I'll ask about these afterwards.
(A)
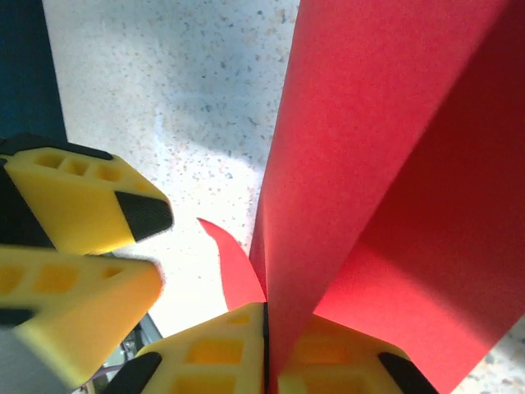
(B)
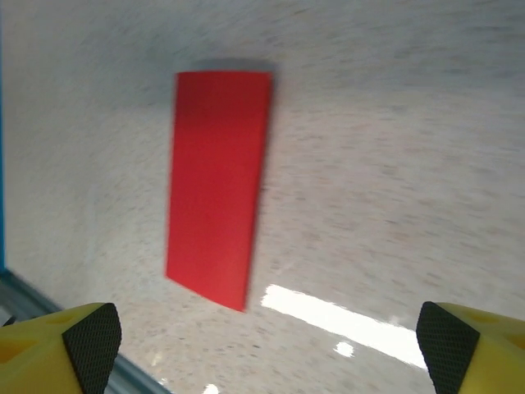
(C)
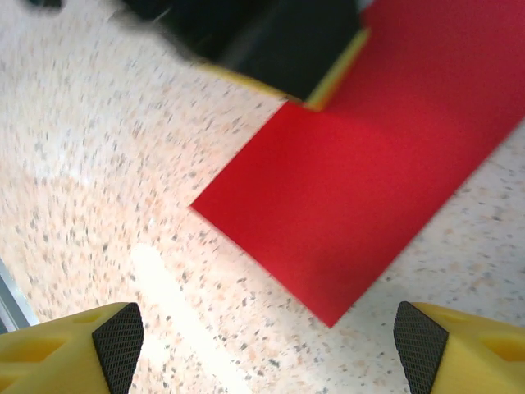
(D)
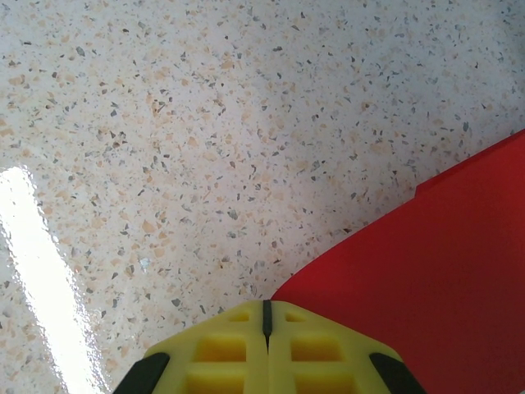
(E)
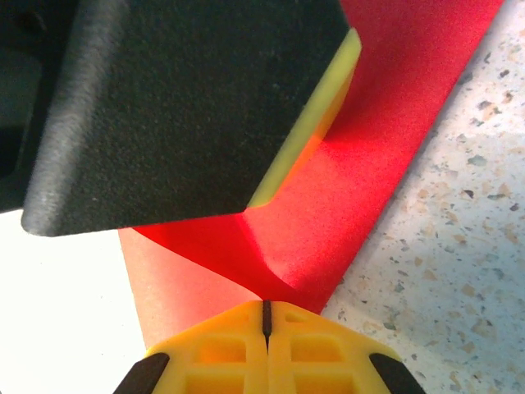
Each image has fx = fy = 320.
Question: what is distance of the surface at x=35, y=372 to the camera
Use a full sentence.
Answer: The surface at x=35, y=372 lies at roughly 8.1 inches from the camera.

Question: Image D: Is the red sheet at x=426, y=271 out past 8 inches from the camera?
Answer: no

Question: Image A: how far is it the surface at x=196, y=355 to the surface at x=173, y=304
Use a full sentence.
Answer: The 3D distance between the surface at x=196, y=355 and the surface at x=173, y=304 comes to 9.5 inches.

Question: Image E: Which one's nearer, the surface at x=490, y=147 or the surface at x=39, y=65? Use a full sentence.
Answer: The nearer to the camera, of the surface at x=490, y=147 and the surface at x=39, y=65, is the surface at x=39, y=65.

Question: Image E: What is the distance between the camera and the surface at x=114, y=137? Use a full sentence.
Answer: The distance from the camera to the surface at x=114, y=137 comes out to 1.7 inches.

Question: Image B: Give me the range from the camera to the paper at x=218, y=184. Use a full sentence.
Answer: The paper at x=218, y=184 appears at a camera distance of 10.8 inches.

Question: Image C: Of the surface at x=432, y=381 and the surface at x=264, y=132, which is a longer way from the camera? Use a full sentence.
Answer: Between the surface at x=432, y=381 and the surface at x=264, y=132, the more distant from the lens is the surface at x=264, y=132.

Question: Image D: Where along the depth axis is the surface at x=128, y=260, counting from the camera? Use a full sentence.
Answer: From the lens, the surface at x=128, y=260 is about 4.8 inches away.

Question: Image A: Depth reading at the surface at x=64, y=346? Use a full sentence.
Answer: The z-distance from the camera to the surface at x=64, y=346 is 3.4 inches.

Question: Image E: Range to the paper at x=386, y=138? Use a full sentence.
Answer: The range from the camera to the paper at x=386, y=138 is 3.4 inches.

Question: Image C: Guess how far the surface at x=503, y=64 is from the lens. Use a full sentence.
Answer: By my estimate, the surface at x=503, y=64 is 6.4 inches from the camera.

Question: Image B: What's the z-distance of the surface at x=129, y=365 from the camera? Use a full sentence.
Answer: Along the camera's viewing axis, the surface at x=129, y=365 is 15.1 inches out.

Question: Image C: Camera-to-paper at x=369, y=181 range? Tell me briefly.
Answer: The paper at x=369, y=181 sits 6.7 inches from the camera.

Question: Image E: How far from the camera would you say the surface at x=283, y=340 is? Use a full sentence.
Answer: The photo places the surface at x=283, y=340 at a depth of 2.6 inches.

